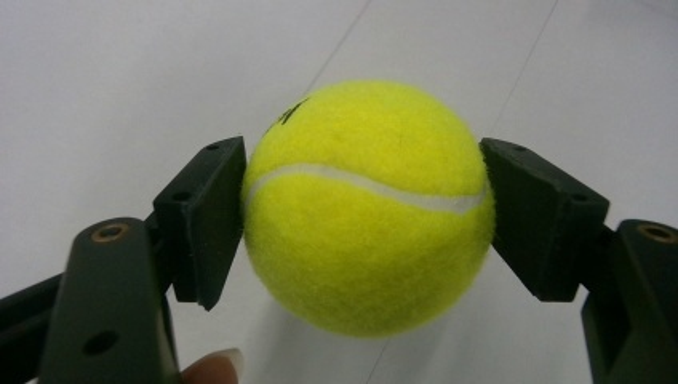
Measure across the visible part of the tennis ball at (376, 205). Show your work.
True size ≈ 6.4 cm
Edge pixels: (245, 240), (485, 177)
Size in pixels = √((485 - 245)² + (240 - 177)²) = 248 px
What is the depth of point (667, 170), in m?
0.175
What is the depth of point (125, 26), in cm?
18.5
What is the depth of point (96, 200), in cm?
15.9
